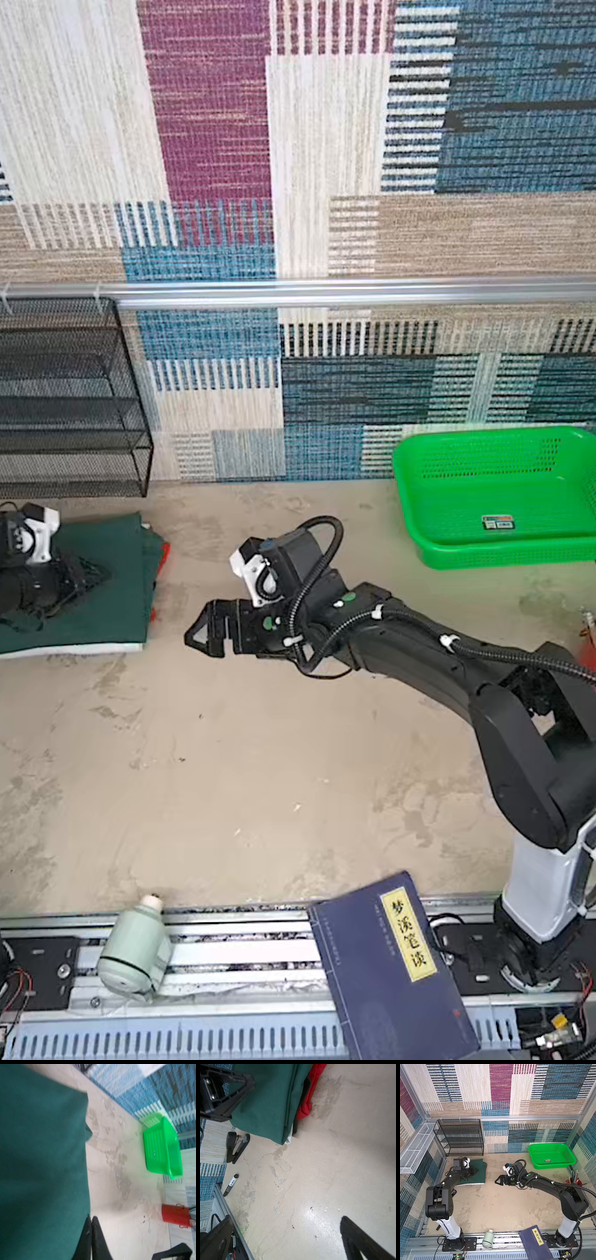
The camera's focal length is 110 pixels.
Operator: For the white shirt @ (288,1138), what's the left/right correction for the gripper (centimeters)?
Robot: 0.9 cm right.
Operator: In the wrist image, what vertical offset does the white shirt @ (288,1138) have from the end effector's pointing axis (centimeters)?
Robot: Estimate: 1.8 cm up.
